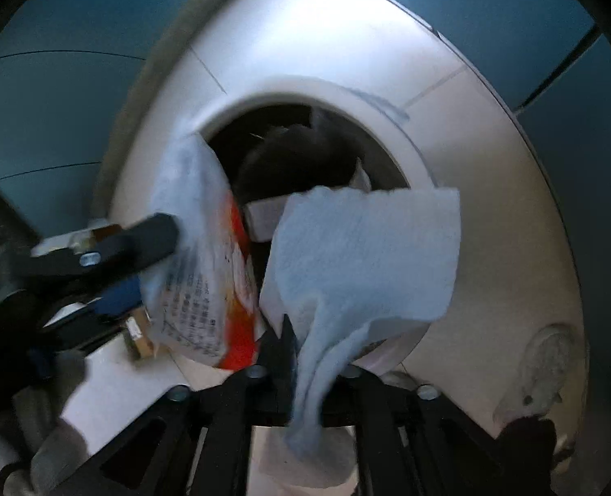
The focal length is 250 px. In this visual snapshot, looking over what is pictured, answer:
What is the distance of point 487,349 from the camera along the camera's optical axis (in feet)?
0.953

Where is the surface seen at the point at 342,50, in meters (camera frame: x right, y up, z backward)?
(0.055, 0.293, -0.285)

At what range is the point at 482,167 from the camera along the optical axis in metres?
0.248

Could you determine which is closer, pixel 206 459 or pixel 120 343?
pixel 206 459

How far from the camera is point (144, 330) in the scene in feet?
2.129

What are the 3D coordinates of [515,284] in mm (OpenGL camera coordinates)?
(291, -46, -255)

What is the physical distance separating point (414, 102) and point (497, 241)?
0.689 ft

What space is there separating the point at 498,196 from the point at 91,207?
1217 millimetres

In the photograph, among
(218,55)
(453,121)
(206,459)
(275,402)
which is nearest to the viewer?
(206,459)

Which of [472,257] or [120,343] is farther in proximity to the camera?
[120,343]

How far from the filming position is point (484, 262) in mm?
275

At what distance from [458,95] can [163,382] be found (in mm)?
1161

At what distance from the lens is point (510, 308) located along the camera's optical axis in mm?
264

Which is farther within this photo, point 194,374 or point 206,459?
point 194,374

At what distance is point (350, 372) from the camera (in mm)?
78

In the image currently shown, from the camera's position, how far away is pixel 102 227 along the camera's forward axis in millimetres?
750

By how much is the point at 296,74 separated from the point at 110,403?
3.538ft

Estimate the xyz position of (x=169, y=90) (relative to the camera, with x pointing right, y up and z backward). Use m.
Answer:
(-0.332, 0.394, -0.463)

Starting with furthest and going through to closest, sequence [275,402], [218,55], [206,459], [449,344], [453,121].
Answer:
[218,55] > [449,344] > [453,121] > [275,402] > [206,459]

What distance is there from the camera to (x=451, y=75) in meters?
0.229

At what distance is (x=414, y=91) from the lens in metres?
0.262

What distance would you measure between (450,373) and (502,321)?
0.407 ft

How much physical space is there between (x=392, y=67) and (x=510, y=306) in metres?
0.370
